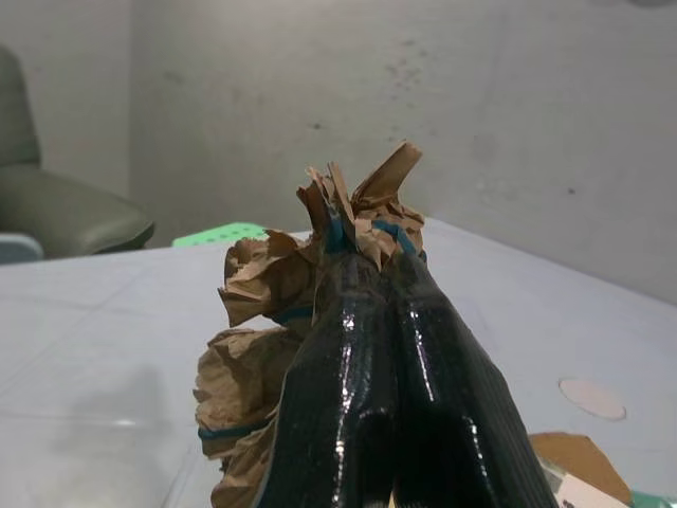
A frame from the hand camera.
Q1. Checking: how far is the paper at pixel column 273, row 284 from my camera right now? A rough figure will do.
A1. 5 in.

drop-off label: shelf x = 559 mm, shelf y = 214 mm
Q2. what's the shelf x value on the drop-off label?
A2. the shelf x value is 559 mm.

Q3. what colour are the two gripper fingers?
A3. the gripper fingers are black.

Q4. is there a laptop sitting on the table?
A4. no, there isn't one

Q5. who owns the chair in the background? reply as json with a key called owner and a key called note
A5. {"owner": null, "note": "can't tell who owns the chair from a photo"}

